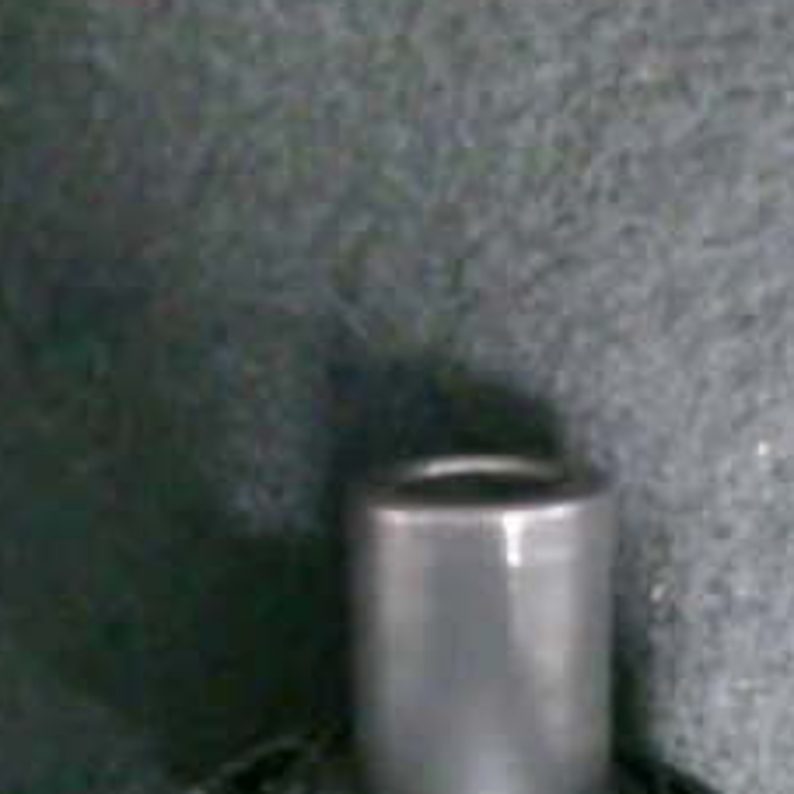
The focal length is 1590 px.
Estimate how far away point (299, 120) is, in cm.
11.9
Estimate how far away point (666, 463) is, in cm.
12.3
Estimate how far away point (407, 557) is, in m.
0.106
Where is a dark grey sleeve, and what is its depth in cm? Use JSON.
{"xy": [484, 708], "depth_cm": 10.8}
